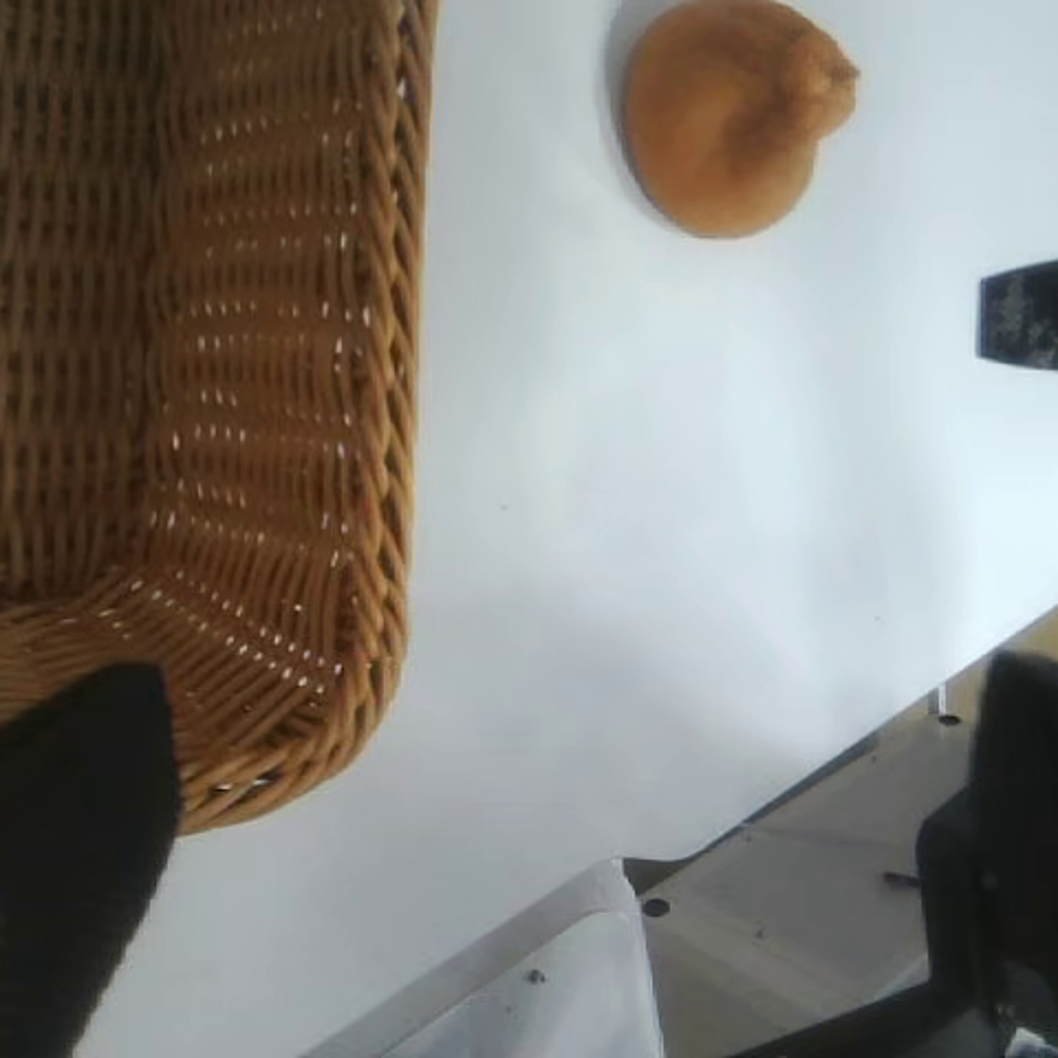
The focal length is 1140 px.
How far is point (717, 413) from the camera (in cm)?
47.5
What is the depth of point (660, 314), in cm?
44.7
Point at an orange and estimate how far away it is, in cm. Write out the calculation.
Location: (730, 113)
Opposite edges: (611, 120), (849, 120)
Size in pixels = 849 − 611 = 238 px
Real size ≈ 8.7 cm
Depth = focal length × real size / size in pixels = 1140 × 8.7 / 238 = 41.7 cm
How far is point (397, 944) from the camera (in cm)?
39.6
